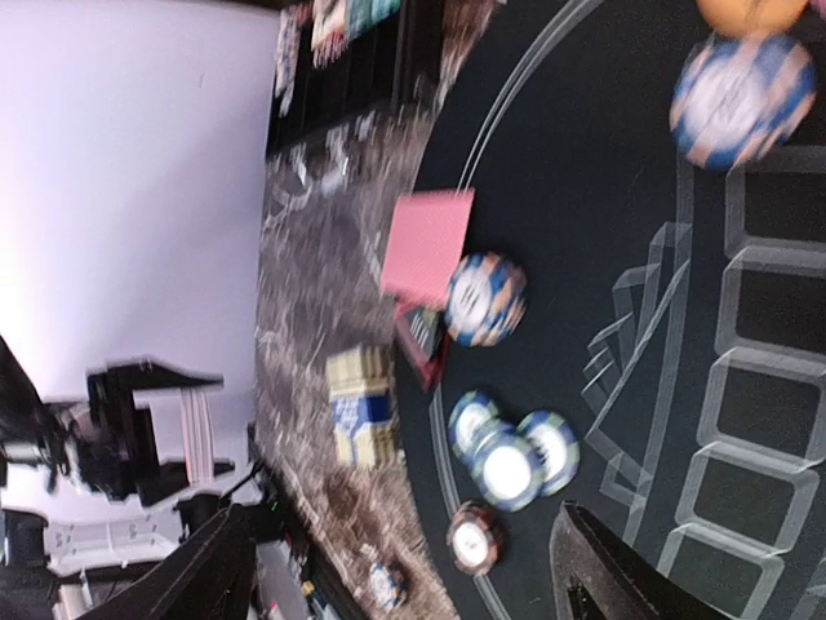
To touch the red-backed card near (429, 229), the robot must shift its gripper 1in right, 1in up and 8in forward.
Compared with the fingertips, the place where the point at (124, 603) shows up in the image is lower.
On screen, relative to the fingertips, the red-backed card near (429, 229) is higher.
